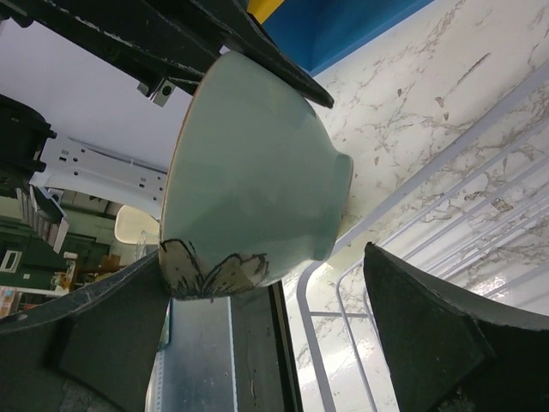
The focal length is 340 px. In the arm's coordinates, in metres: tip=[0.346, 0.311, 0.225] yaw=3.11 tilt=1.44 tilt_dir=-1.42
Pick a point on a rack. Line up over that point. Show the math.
Rack: at (483, 222)
Where the gripper would land: (487, 307)
Gap right in the image ≈ 0.017 m
Gap up in the image ≈ 0.067 m
Image right, in the arm's axes = (cos(yaw), sin(yaw)) = (cos(3.11), sin(3.11)) = (-1.000, 0.032)
Image up, in the arm's axes = (-sin(yaw), cos(yaw)) = (-0.032, -1.000)
Move = gap right * image right + gap up * image up = 0.017 * (-1.000, 0.032) + 0.067 * (-0.032, -1.000) = (-0.019, -0.066) m
Target = tip + move = (0.346, 0.311) + (-0.019, -0.066) = (0.327, 0.245) m
Distance to move = sqrt((-0.019)^2 + (-0.066)^2) = 0.069 m
Already lined up (within 0.02 m)? 0.069 >= 0.02, so no
